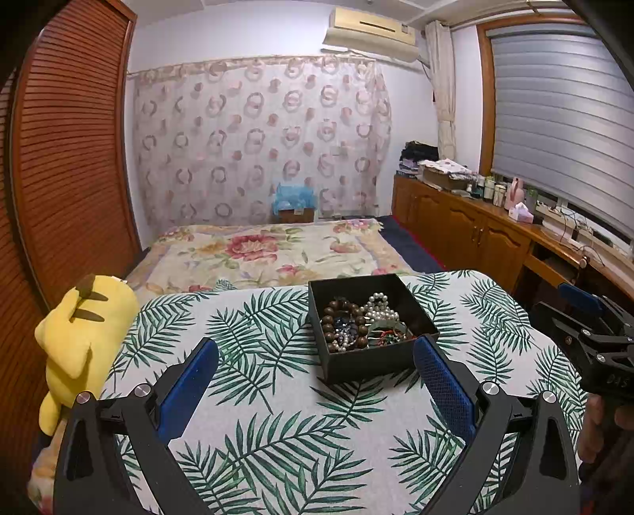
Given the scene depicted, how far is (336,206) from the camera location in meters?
2.187

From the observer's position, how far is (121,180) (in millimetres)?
861

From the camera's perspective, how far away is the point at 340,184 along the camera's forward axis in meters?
2.099

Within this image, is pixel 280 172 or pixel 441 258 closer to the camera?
pixel 441 258

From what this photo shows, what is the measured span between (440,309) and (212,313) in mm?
356

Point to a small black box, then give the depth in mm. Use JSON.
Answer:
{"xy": [372, 358], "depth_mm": 230}

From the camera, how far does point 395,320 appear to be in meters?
0.308

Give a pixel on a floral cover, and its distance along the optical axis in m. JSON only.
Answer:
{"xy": [269, 253], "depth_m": 1.143}

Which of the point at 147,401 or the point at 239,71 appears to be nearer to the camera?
the point at 147,401

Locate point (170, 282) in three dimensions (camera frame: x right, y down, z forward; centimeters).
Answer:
(-58.0, 4.9, 84.4)

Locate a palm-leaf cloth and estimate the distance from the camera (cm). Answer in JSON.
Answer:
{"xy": [277, 415], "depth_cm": 21.2}

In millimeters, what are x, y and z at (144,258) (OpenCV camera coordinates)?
(-862, -55, 996)

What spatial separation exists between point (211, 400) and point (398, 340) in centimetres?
23.3

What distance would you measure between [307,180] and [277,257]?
1203mm

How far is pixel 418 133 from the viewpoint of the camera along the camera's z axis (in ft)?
6.452

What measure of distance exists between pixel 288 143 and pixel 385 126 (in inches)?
35.44

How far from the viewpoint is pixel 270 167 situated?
192.2cm

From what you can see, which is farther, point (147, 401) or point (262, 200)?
point (262, 200)

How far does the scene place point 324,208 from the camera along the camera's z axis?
2.177 m

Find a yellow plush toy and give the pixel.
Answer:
(83, 332)

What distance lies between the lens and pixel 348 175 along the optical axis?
2.065 m
